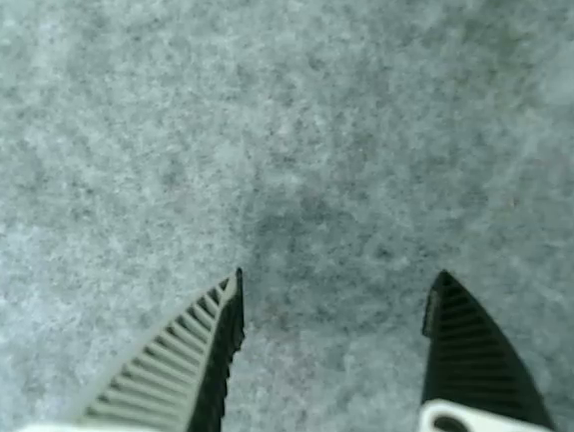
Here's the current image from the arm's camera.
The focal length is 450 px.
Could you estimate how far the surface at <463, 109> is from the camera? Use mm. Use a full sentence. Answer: As far as I can tell, the surface at <463, 109> is 114 mm from the camera.
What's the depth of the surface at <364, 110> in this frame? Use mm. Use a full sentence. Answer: Along the camera's viewing axis, the surface at <364, 110> is 117 mm out.
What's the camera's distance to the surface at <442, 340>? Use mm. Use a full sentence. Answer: The surface at <442, 340> lies at roughly 95 mm from the camera.
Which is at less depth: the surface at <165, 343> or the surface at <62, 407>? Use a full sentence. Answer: Between the surface at <62, 407> and the surface at <165, 343>, the nearer to the camera turns out to be the surface at <165, 343>.
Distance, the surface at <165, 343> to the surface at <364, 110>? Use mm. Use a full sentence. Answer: Taking depth into account, the surface at <165, 343> and the surface at <364, 110> are 74 mm apart.
